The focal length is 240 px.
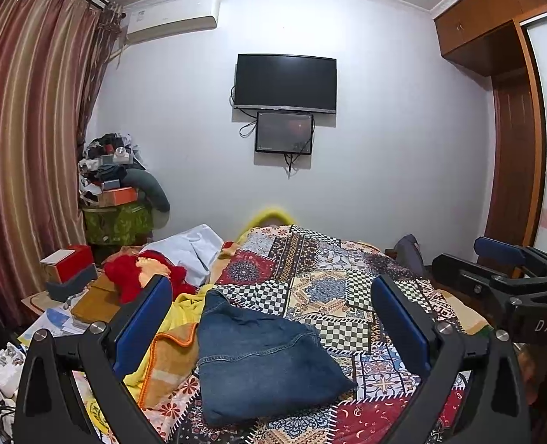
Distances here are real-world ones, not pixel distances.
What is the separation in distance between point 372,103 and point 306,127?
0.594 m

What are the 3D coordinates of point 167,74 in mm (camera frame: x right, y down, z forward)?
(-887, -1225, 1574)

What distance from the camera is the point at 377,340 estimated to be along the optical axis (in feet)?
1.551

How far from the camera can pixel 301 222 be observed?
1.861m

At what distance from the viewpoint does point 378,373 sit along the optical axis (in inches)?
14.40

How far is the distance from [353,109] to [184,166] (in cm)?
140.1

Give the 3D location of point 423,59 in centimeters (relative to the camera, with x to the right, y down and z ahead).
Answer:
(133.9, -141.2, 143.1)

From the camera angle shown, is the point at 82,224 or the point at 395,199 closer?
the point at 82,224

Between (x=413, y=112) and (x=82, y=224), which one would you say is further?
(x=413, y=112)

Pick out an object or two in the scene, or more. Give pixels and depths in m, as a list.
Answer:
- red plush toy [139, 274]: 0.663 m
- patchwork quilt [349, 289]: 0.661 m
- jeans [263, 367]: 0.363 m

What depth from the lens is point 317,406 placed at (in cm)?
30.2

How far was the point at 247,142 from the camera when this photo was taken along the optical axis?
5.631ft

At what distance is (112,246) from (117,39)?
199.7cm

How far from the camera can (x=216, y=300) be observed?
54.1 centimetres

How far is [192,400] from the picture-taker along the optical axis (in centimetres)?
35.1

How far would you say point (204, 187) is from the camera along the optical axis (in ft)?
5.959

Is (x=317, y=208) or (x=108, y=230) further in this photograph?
(x=317, y=208)

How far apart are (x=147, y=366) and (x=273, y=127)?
159.2 cm
